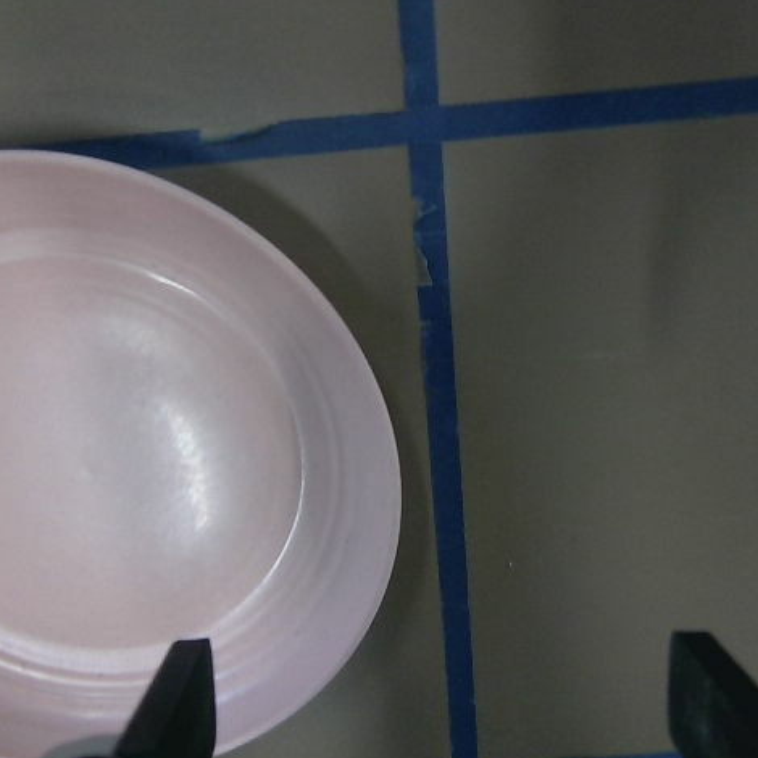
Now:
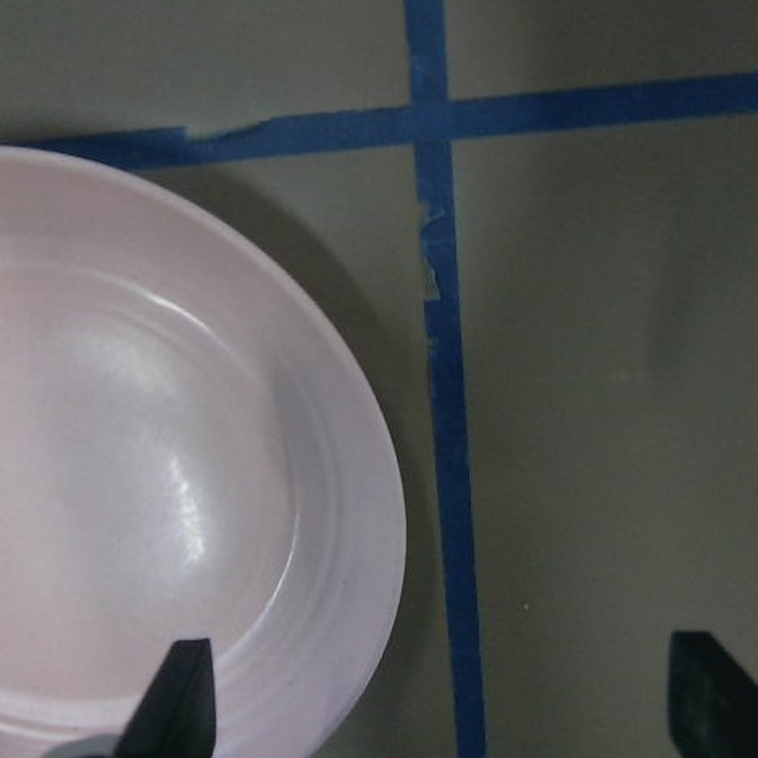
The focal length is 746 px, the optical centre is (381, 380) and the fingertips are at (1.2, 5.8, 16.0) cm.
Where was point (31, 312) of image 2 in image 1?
[60, 296]
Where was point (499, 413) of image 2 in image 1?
[486, 388]
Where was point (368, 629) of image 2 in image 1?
[366, 583]
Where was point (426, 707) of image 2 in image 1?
[420, 653]
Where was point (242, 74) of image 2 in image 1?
[251, 83]
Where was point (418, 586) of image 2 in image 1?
[412, 542]
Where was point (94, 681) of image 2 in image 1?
[117, 631]
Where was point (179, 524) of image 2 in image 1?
[196, 490]
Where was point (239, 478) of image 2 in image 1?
[250, 447]
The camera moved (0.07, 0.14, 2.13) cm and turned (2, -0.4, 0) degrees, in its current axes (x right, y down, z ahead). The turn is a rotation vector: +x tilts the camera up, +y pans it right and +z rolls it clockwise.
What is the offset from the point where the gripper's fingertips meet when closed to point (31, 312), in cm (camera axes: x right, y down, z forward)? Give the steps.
Same point in image 1: (60, 296)
Lens distortion: small
Without the rotation = (60, 296) rotated by (-2, 0.4, 0) degrees = (67, 322)
Disparity in x = 67 - 31 = 36 px
Pixels from centre = 67 - 381 = -314 px
Depth = (focal length * move right - pixels from centre * move ahead) / disparity = (746 * 0.07 - (-314) * 2.13) / 36 = (52.22 - (-668.82)) / 36 = 721.04 / 36 = 20.0 cm
Right of the camera = (x - centre x) * depth / focal length = (31 - 381) * 20.0 / 746 = -9.4 cm
Down from the camera = (y - centre y) * depth / focal length = (312 - 380) * 20.0 / 746 = -1.8 cm
Offset = (right, down, depth) - fingertips = (-9.4, -1.8, 20.0) - (1.2, 5.8, 16.0) = (-10.6, -7.6, 4.0) cm
Between the fingers? no
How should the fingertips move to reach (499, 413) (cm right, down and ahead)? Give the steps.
Same point in image 1: (486, 388)
Lens distortion: small
Without the rotation = (486, 388) rotated by (-2, 0.4, 0) degrees = (491, 414)
Disparity in x = 491 - 499 = -8 px, too small to triangulate
Estimated depth ≈ 20.7 cm
Right of the camera = (x - centre x) * depth / focal length = (499 - 381) * 20.7 / 746 = 3.3 cm
Down from the camera = (y - centre y) * depth / focal length = (413 - 380) * 20.7 / 746 = 0.9 cm
Offset = (right, down, depth) - fingertips = (3.3, 0.9, 20.7) - (1.2, 5.8, 16.0) = (2.1, -4.9, 4.7) cm
Between the fingers? no
